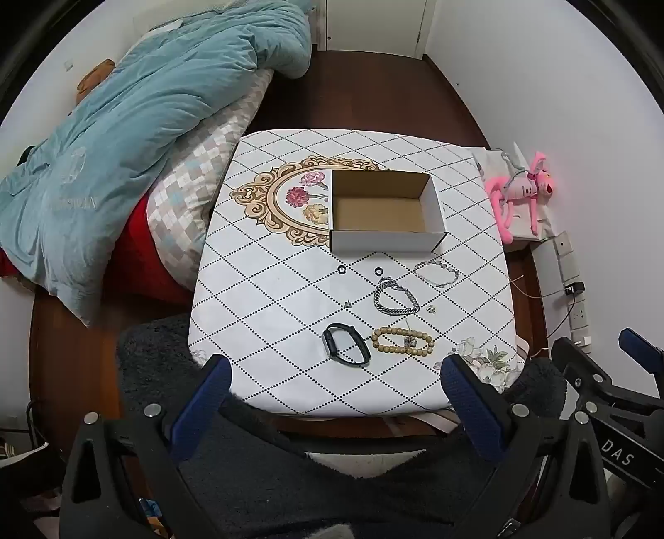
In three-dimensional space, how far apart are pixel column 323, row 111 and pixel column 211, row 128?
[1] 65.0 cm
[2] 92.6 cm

[2] 92.6 cm

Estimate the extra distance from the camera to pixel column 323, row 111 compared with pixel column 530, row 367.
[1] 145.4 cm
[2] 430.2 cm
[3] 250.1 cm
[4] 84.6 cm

[4] 84.6 cm

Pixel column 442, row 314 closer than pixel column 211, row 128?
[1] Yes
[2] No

[1] Yes

